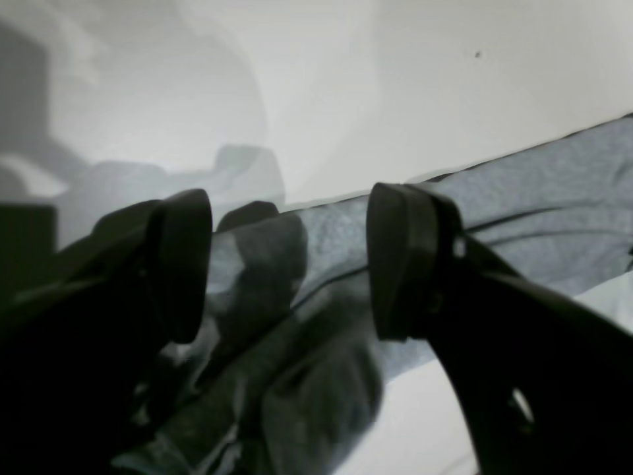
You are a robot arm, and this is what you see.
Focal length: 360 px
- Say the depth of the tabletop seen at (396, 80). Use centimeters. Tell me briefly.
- Approximately 21 centimeters.
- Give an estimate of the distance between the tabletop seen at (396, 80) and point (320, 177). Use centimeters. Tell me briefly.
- roughly 8 centimeters
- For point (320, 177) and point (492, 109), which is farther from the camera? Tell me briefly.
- Point (492, 109), I'd say.
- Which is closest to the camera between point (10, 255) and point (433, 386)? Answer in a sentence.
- Pretty sure it's point (10, 255).
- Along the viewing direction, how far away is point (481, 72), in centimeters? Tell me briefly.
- About 24 centimeters.
